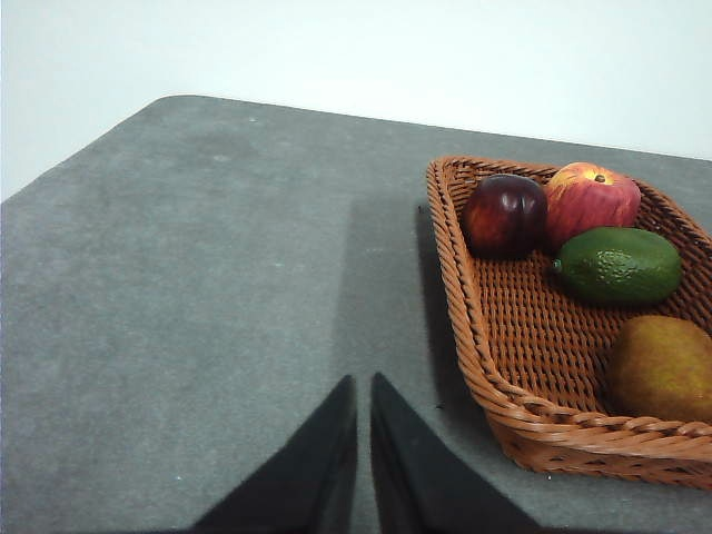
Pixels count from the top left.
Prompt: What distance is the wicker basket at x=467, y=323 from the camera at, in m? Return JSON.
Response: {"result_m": 0.240}

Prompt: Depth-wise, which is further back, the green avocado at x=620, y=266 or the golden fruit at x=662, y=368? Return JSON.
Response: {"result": "green avocado"}

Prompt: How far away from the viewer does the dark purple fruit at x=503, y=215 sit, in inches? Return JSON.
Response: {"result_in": 14.4}

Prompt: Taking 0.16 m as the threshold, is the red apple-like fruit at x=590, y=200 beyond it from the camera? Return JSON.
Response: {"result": true}

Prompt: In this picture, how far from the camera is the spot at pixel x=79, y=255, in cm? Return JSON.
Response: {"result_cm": 35.5}

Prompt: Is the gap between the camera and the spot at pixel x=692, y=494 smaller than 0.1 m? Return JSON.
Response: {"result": false}

